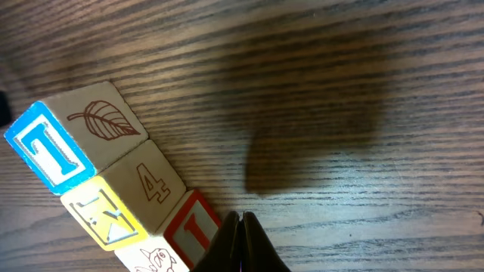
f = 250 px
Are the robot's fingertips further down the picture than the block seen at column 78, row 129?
Yes.
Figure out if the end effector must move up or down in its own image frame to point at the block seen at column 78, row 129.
In this camera frame, the fingers aim at the block seen at column 78, row 129 once they move up.
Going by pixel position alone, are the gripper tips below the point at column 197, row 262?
No.
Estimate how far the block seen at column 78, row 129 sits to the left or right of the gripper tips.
In the left-right direction, the block seen at column 78, row 129 is displaced from the claw by 2.2 inches left.
